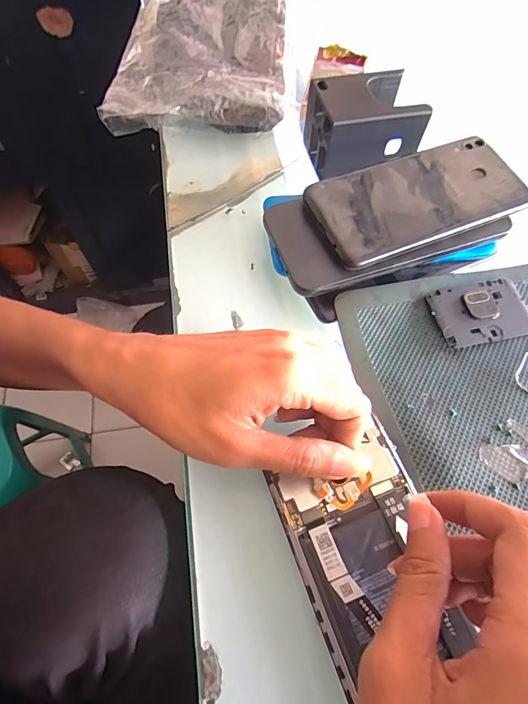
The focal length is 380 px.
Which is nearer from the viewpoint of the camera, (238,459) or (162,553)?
(238,459)

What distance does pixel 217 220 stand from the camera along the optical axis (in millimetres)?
312

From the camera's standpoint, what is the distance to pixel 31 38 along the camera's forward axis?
73.5cm

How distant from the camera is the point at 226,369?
17.4 centimetres

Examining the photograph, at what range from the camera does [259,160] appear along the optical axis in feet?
1.109

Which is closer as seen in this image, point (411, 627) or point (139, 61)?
point (411, 627)

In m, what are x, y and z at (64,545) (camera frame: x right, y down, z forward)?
(-0.098, 0.095, 0.187)

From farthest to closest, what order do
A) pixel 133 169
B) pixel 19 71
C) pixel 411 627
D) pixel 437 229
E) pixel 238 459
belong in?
1. pixel 133 169
2. pixel 19 71
3. pixel 437 229
4. pixel 238 459
5. pixel 411 627

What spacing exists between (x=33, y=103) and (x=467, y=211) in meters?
0.952

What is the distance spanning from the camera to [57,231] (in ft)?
4.486

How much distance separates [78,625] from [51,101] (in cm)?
100.4

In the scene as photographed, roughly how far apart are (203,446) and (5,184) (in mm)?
1158

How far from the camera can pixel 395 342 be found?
0.256 metres

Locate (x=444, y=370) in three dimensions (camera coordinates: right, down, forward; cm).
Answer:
(11.7, 1.2, 24.7)

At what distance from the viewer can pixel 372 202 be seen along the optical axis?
261mm

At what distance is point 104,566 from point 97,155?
3.457 feet

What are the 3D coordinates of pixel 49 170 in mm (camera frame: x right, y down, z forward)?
(-547, -463, 991)

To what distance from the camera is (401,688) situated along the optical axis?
4.54 inches

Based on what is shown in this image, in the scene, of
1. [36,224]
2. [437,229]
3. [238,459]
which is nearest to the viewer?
[238,459]

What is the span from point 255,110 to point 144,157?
826 mm

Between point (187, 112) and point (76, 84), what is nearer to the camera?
point (187, 112)

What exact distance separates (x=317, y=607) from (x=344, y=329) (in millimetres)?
160

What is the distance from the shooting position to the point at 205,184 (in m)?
0.327
